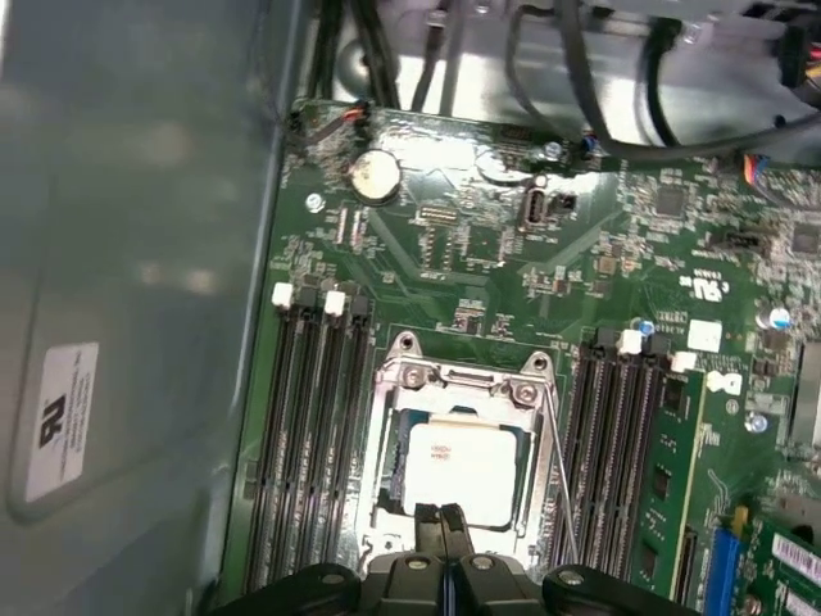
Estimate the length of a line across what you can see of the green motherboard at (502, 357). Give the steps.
Actual size: about 22.9 cm
Opposite edges: (254, 351), (812, 365)
Apparent size = sqrt((812 - 254)^2 + (365 - 351)^2) = 558 px
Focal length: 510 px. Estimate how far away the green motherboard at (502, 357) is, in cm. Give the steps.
Depth = focal length * actual size / apparent size = 510 * 22.9 / 558 = 20.9 cm
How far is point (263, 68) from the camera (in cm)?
17.4
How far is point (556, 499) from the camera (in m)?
0.209
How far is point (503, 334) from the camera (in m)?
0.211
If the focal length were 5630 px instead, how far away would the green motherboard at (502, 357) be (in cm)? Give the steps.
Depth = focal length * actual size / apparent size = 5630 * 22.9 / 558 = 231.1 cm
